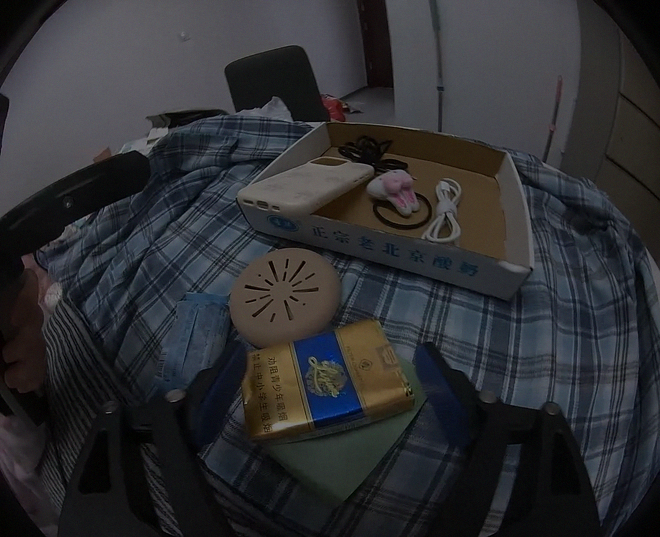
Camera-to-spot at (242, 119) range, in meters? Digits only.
0.316
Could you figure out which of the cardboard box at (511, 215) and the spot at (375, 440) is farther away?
cardboard box at (511, 215)
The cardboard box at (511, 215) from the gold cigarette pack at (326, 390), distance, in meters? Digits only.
0.217
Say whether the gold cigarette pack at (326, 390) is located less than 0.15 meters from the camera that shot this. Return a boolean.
true
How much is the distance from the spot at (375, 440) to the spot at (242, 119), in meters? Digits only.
0.413
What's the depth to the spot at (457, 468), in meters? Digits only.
0.100
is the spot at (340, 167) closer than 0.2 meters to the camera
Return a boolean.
false
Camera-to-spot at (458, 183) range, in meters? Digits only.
0.244
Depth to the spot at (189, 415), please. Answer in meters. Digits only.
0.061
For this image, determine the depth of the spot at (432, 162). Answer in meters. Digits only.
0.274
